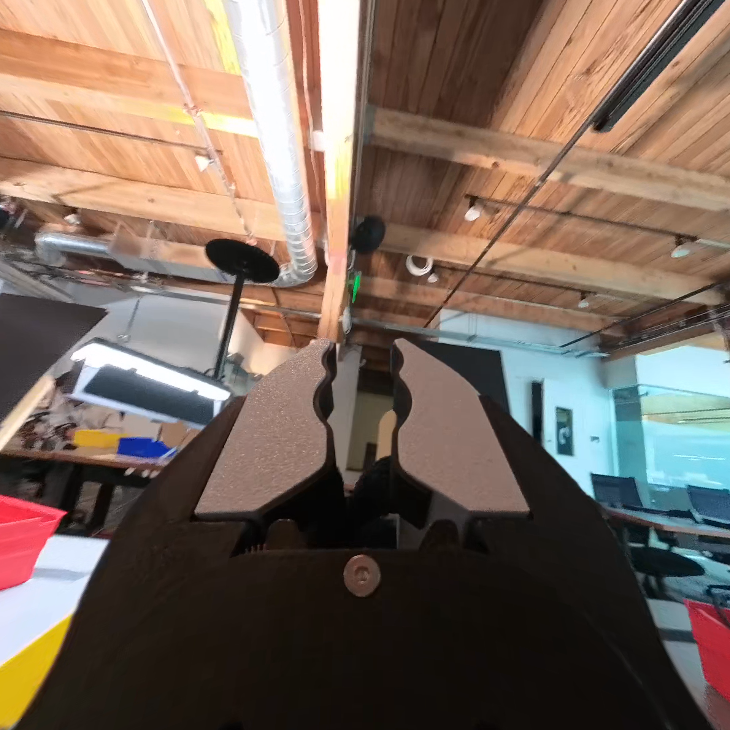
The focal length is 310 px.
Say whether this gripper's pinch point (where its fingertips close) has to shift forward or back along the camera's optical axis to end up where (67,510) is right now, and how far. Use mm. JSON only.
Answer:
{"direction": "forward", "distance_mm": 1826}

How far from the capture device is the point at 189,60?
219.5cm

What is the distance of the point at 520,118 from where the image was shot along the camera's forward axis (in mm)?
2274

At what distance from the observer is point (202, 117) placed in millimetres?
2184

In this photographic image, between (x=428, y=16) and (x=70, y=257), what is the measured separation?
499.6cm

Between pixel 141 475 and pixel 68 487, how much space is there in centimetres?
55.1

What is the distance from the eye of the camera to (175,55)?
2170 millimetres

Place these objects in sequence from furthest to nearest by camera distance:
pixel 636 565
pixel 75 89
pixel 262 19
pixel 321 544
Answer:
pixel 636 565, pixel 75 89, pixel 262 19, pixel 321 544

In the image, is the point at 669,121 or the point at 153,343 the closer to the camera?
the point at 669,121

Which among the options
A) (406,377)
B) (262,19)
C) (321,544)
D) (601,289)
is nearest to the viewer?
(406,377)

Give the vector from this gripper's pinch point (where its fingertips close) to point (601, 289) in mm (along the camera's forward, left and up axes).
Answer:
(4144, -3308, 1047)

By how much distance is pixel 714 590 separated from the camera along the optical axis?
9.599 ft

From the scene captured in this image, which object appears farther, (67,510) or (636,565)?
(636,565)

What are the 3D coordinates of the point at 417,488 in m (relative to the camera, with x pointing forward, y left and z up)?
(0.068, -0.012, -0.027)

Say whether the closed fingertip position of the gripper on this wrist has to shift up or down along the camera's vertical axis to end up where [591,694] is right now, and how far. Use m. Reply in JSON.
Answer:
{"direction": "down", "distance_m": 0.051}

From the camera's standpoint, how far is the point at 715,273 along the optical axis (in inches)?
143.70

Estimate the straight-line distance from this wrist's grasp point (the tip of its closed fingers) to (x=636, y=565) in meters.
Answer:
3.408

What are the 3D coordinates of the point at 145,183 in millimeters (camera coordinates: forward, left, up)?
(3368, 2410, 1992)

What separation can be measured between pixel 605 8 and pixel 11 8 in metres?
3.690

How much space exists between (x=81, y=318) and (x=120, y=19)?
257.6cm

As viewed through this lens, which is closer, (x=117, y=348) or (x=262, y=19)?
(x=117, y=348)

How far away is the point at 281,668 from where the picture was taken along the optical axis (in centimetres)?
4.0

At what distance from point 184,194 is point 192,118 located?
140.0cm

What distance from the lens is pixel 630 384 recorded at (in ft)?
16.345

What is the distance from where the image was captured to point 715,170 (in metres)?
2.463

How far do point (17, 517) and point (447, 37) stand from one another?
113.39 inches

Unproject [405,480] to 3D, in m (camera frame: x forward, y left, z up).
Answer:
(0.070, -0.009, -0.026)
